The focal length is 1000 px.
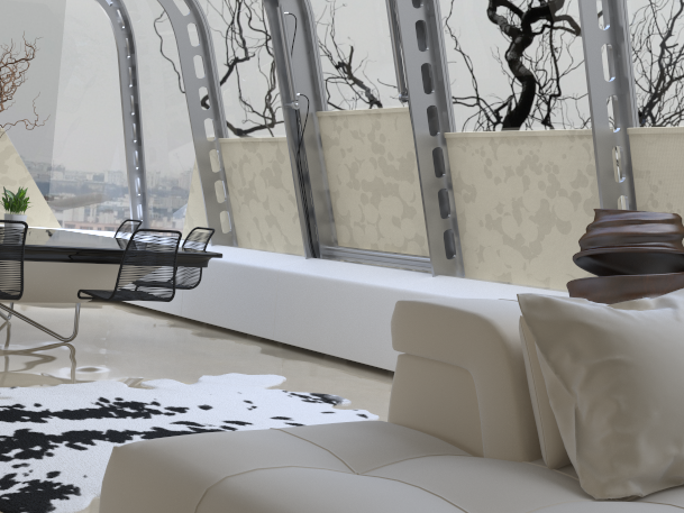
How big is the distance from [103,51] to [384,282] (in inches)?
192

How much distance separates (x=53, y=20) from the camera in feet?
32.9

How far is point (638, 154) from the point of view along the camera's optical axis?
5679mm

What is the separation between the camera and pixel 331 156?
26.3ft

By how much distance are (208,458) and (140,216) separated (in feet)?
29.2

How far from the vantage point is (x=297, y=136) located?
807 centimetres

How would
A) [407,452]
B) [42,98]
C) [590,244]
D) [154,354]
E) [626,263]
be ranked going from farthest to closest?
[42,98] → [154,354] → [626,263] → [590,244] → [407,452]

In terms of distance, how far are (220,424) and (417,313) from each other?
88.2 inches

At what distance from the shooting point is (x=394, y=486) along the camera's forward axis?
90.5 inches

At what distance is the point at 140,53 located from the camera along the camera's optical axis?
10300 mm

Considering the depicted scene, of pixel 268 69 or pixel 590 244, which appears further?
pixel 268 69

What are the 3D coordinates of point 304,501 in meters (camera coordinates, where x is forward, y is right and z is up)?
(2.12, -0.08, -0.51)

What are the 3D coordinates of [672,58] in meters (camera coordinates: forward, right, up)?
(5.42, 1.83, 1.10)

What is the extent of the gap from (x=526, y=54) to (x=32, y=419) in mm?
3627

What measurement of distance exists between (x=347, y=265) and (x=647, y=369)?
17.6ft

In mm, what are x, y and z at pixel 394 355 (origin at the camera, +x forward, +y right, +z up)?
(6918, 366, -679)

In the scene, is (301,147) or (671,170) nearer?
(671,170)

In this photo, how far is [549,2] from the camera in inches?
236

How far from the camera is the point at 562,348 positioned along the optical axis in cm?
255

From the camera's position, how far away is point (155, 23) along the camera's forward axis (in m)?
9.83

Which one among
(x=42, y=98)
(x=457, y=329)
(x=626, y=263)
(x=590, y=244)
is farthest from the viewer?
(x=42, y=98)

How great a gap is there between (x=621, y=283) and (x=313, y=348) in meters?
3.44

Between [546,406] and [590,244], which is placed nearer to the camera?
[546,406]
